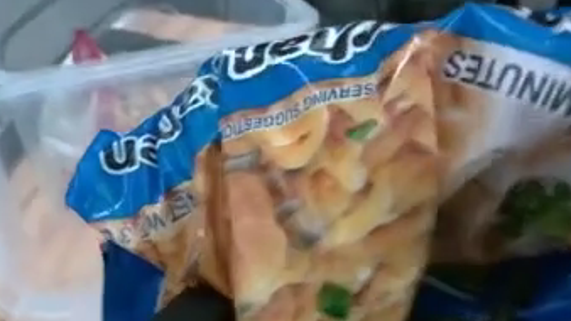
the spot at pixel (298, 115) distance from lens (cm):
8
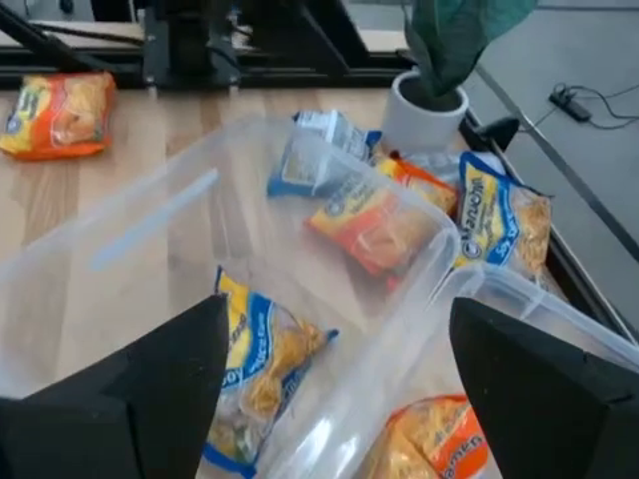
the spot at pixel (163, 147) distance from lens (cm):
51
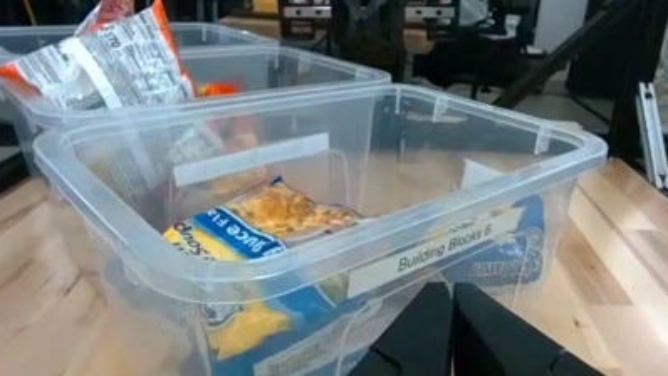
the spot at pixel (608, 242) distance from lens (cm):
53
